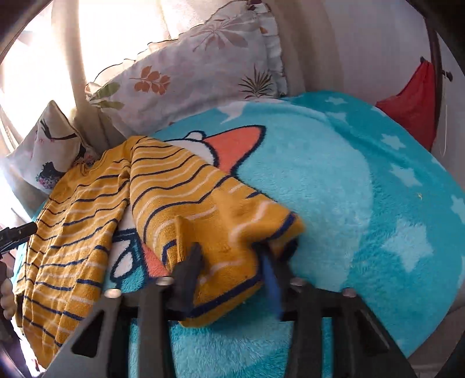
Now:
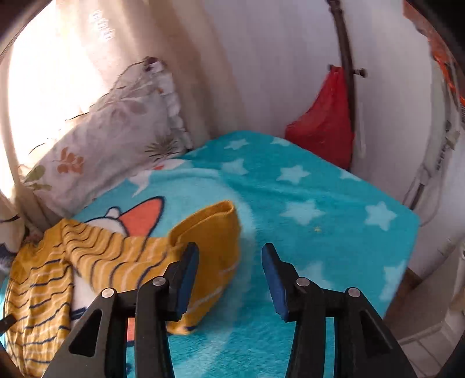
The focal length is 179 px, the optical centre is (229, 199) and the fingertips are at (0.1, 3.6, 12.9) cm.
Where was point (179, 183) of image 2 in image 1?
[282, 116]
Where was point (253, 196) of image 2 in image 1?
[362, 148]
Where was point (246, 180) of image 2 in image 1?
[353, 131]
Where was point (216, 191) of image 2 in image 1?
[325, 131]
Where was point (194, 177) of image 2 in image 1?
[298, 114]
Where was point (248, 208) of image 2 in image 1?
[360, 156]
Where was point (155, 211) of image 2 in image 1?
[252, 137]
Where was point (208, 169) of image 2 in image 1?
[314, 110]
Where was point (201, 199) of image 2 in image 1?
[308, 134]
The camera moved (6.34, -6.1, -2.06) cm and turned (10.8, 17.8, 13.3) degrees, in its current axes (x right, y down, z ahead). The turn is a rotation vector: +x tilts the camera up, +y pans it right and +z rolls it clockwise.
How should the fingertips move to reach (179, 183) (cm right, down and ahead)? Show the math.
In image 1: (282, 116)
Lens distortion: too large to triangulate
Depth ≈ 31.9 cm
Right of the camera ≈ -9.3 cm
Down from the camera ≈ -3.0 cm
From the fingertips = (right, down, depth) - fingertips = (-9.3, -3.0, 31.9) - (0.1, 3.6, 12.9) = (-9.4, -6.6, 19.0) cm
Between the fingers? no
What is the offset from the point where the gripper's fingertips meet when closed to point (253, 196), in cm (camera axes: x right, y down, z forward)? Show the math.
In image 1: (362, 148)
Lens distortion: too large to triangulate
Depth ≈ 27.4 cm
Right of the camera = (x - centre x) * depth / focal length = (253 - 229) * 27.4 / 179 = 3.7 cm
Down from the camera = (y - centre y) * depth / focal length = (196 - 199) * 27.4 / 179 = -0.5 cm
From the fingertips = (right, down, depth) - fingertips = (3.7, -0.5, 27.4) - (0.1, 3.6, 12.9) = (3.6, -4.1, 14.5) cm
Between the fingers? no
